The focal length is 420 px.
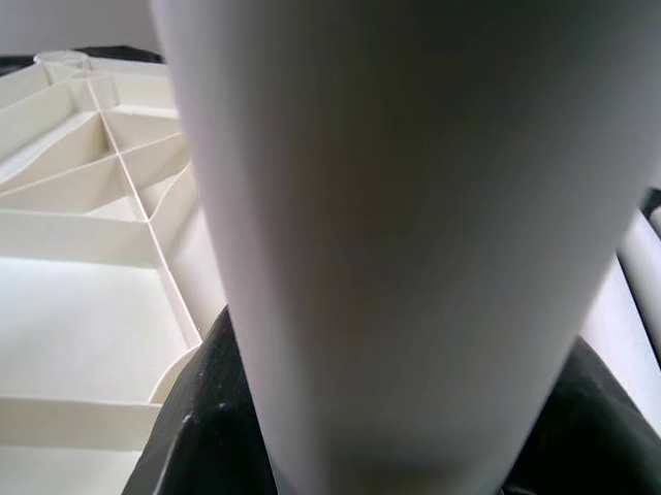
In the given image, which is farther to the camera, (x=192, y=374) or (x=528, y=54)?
(x=192, y=374)

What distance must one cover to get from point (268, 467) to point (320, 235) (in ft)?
0.118

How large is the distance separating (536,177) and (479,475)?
0.141 ft

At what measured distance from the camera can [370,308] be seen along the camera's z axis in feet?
0.175

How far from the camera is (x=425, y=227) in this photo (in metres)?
0.049

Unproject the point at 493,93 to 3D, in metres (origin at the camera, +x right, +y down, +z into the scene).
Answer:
(0.016, -0.015, 0.042)

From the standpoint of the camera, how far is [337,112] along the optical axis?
0.144 feet

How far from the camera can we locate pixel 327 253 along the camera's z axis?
51mm

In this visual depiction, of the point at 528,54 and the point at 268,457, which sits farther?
the point at 268,457

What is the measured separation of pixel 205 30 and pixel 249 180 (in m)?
0.017

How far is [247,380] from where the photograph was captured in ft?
0.199

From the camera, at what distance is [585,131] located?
0.149ft

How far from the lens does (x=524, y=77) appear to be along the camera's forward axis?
42mm

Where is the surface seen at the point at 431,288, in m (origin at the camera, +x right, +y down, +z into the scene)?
(0.012, 0.006, 0.052)

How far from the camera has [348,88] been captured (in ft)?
0.140

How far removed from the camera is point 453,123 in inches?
1.71

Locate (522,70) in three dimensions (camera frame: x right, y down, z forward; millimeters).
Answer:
(19, -17, 41)
